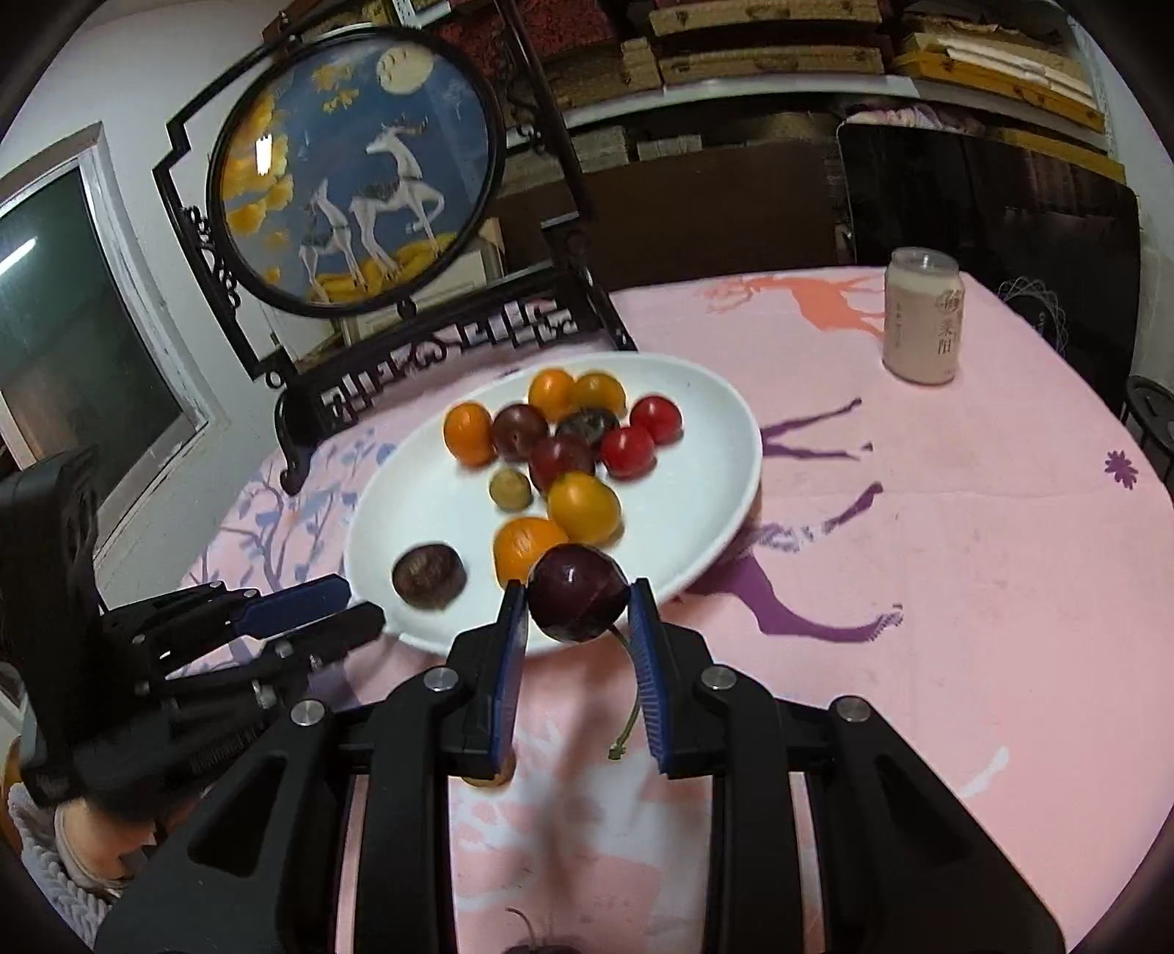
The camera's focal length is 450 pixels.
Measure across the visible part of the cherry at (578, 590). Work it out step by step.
Physical size: about 2.8 cm
Edges: (578, 544), (578, 643)
Size in the image = 643 - 544 = 99 px
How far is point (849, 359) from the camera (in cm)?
30.3
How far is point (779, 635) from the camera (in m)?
0.174
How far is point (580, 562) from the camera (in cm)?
12.1
